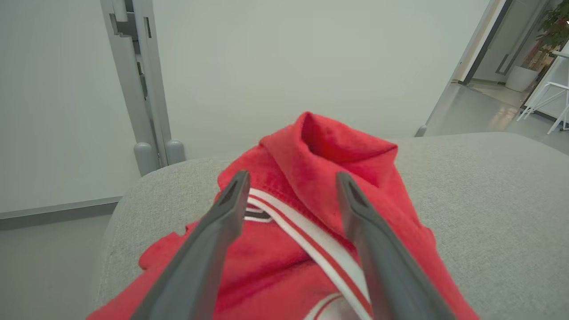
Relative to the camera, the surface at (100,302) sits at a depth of 0.177 meters.
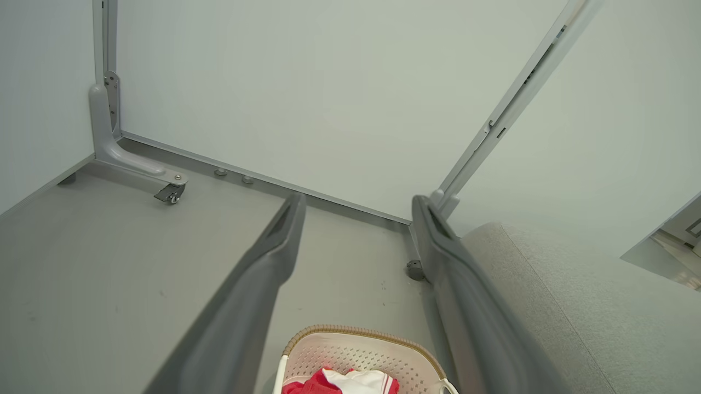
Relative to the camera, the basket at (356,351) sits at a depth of 0.490 meters.
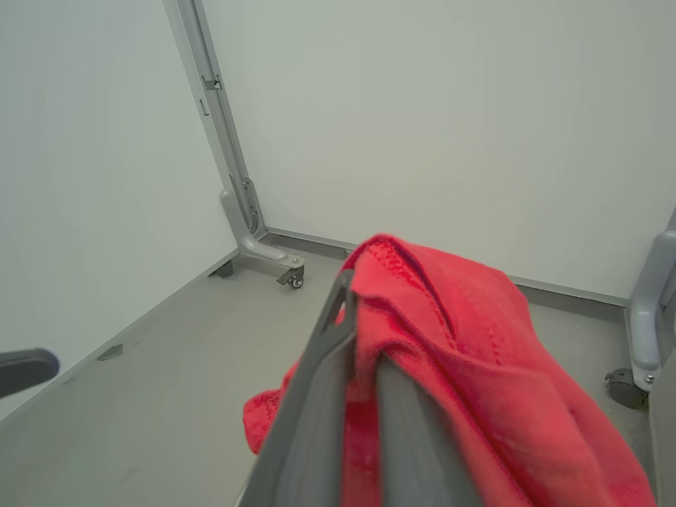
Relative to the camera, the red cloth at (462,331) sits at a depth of 0.081 meters.
